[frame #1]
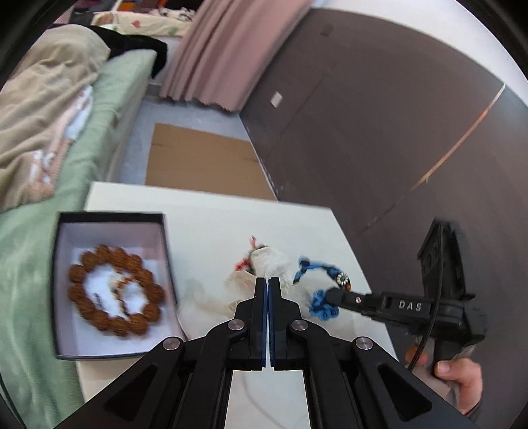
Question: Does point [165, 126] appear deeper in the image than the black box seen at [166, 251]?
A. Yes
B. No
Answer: A. Yes

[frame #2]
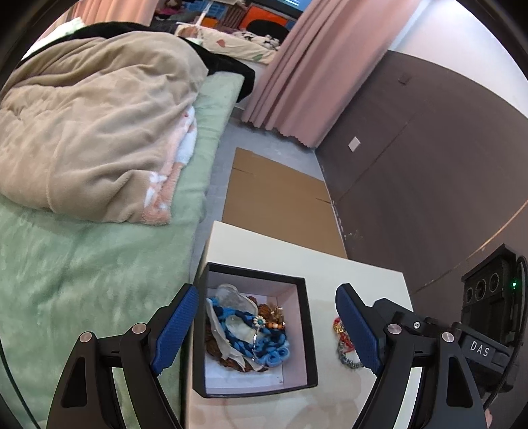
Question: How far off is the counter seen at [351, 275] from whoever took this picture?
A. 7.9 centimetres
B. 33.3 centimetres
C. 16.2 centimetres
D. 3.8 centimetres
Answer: B. 33.3 centimetres

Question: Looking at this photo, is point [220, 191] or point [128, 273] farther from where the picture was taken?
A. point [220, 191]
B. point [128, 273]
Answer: A. point [220, 191]

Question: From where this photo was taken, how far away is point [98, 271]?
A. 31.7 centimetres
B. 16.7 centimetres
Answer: B. 16.7 centimetres

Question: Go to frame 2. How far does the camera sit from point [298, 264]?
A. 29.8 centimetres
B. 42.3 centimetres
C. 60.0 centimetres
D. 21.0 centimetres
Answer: A. 29.8 centimetres

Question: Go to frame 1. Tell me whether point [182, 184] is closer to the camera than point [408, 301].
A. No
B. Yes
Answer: A. No

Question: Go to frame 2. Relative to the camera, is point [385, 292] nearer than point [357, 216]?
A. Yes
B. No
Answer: A. Yes

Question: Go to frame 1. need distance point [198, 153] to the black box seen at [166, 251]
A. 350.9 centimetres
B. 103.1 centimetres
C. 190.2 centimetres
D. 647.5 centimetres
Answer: B. 103.1 centimetres

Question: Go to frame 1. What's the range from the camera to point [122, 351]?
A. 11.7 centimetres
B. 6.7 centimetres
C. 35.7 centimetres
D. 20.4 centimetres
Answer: A. 11.7 centimetres

